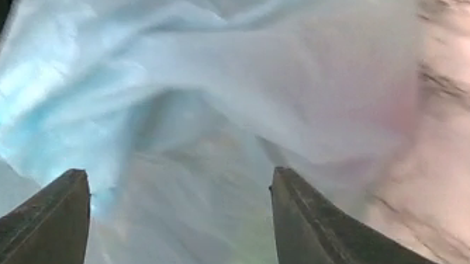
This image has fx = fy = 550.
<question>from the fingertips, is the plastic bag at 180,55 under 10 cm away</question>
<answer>Yes</answer>
